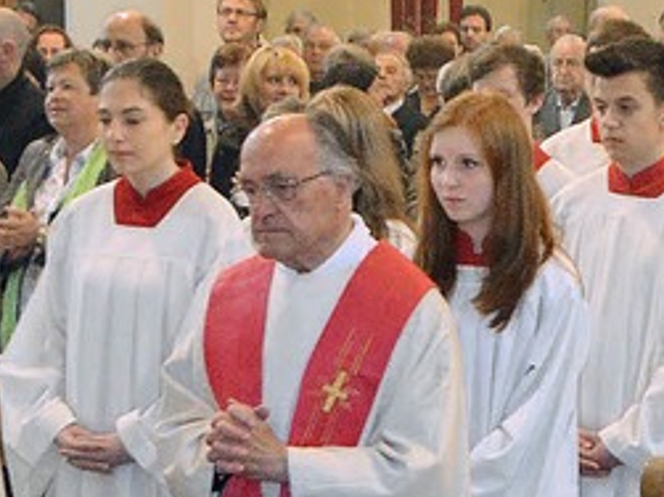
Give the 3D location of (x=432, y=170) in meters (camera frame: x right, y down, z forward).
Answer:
(0.20, -0.16, 5.18)

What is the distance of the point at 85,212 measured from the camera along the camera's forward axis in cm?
615

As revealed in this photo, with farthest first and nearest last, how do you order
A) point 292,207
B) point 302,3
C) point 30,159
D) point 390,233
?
point 302,3
point 30,159
point 390,233
point 292,207

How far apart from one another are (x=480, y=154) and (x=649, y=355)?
4.05 feet

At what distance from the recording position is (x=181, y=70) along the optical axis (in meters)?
12.4

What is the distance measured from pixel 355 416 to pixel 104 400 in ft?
5.39

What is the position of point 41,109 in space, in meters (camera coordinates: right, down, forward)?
(-1.01, -0.48, 8.89)

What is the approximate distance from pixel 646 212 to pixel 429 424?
191 cm

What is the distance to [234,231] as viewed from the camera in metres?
6.01

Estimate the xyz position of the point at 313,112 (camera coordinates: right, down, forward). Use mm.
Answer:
(-33, -244, 4611)

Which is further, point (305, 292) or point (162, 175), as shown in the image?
point (162, 175)

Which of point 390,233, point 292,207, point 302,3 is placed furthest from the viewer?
point 302,3

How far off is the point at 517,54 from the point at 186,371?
2773mm

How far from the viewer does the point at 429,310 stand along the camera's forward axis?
4524mm

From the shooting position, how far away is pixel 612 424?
6141mm

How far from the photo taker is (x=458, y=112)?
16.9 feet

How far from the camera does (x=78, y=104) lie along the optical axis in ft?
23.5

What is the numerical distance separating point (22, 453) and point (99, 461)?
222 millimetres

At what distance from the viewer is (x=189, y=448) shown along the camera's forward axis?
15.3 feet

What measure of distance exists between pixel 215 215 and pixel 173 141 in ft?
0.76

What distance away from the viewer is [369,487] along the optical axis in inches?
175

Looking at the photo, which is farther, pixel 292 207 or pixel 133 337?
pixel 133 337
